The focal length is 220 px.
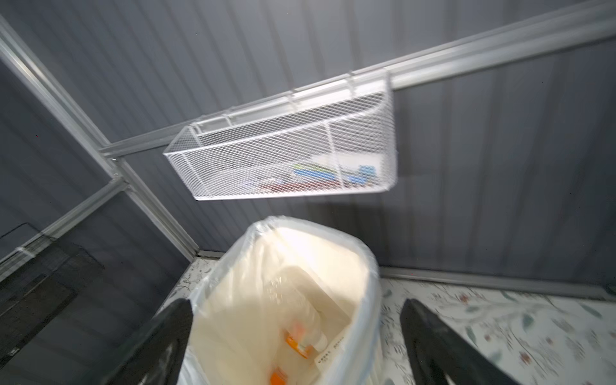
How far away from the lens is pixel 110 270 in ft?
2.222

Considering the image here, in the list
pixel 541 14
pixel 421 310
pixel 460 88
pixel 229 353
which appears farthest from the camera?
pixel 229 353

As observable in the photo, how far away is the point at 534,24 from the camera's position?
232 millimetres

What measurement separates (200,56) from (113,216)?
1.954 ft

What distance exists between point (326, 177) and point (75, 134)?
0.750 meters

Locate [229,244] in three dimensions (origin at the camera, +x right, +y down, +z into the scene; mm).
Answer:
(-257, 203, 821)

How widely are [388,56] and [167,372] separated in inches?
14.51

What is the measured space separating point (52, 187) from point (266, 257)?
0.632 meters

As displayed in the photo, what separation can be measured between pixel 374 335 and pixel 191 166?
1.203 ft

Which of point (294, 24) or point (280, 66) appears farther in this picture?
point (280, 66)

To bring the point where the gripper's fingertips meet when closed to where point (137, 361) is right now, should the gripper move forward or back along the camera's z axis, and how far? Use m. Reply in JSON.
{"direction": "back", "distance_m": 0.027}

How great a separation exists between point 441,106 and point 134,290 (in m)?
0.976

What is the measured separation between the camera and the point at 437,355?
0.242 ft

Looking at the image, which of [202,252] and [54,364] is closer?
[54,364]

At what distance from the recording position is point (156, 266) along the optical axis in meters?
0.800

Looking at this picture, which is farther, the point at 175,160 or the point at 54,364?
the point at 54,364

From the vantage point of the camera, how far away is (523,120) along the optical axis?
298mm

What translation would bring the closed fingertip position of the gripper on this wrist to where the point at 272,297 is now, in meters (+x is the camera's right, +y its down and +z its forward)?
(-0.049, 0.159, 0.345)

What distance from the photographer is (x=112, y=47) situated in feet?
1.454

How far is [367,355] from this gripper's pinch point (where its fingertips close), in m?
0.206

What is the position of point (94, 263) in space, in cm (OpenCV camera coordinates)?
(-50.6, 17.9, 53.9)

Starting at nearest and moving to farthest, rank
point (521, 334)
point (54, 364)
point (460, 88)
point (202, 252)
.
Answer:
point (460, 88), point (521, 334), point (54, 364), point (202, 252)

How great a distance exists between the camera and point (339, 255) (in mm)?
344

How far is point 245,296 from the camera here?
388 millimetres

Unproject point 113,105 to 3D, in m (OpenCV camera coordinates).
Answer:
(-0.468, -0.198, 0.552)

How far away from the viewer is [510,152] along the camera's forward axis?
327mm

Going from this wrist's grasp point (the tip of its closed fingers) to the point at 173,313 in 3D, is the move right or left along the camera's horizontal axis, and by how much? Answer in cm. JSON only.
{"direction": "left", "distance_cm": 4.9}
